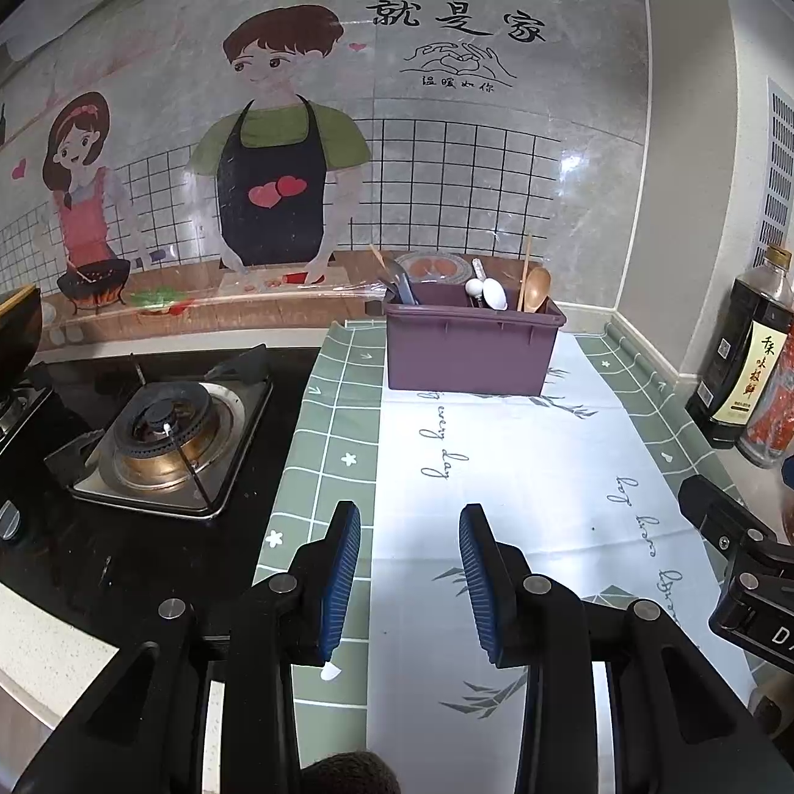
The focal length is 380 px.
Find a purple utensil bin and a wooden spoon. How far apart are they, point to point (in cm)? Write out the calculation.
Purple utensil bin: at (444, 346), depth ≈ 39.1 cm
Wooden spoon: at (539, 280), depth ≈ 40.8 cm
Difference across the image ≈ 14.7 cm
Depth difference = 40.8 - 39.1 = 1.7 cm
Distance = sqrt(difference across the image^2 + depth difference^2) = sqrt(14.7^2 + 1.7^2) = 14.8 cm
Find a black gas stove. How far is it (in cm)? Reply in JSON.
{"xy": [122, 535], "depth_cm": 24.5}
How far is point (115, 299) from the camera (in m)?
0.51
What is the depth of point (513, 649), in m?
0.06
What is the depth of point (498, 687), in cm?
18.6
